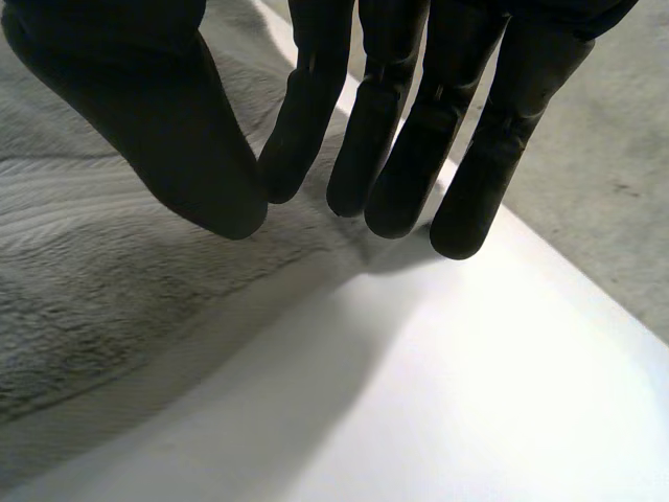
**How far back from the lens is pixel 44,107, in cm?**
16.7

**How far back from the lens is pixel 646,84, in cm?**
46.9

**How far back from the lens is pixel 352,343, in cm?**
18.0

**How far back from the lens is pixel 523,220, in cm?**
56.9

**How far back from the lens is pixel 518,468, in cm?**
18.1

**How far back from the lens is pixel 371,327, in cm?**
19.3

